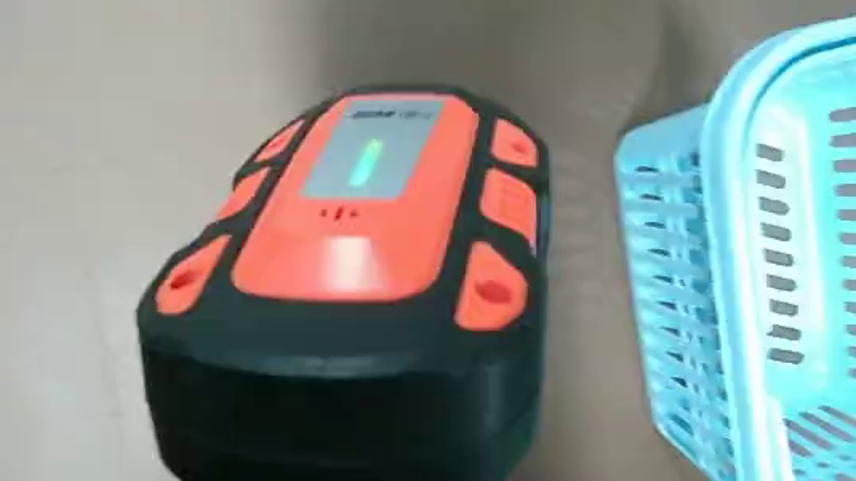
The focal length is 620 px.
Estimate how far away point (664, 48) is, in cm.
46.3
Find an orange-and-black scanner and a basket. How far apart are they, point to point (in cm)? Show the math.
Orange-and-black scanner: pixel (341, 339), depth ≈ 7.9 cm
Basket: pixel (772, 198), depth ≈ 49.9 cm
Difference in the image plane ≈ 31.1 cm
Depth difference = 49.9 - 7.9 = 42.0 cm
Straight-line distance = √(difference in the image plane² + depth difference²) = √(31.1² + 42.0²) = 52.3 cm
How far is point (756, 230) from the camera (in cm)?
30.4
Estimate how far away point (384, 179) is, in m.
0.106
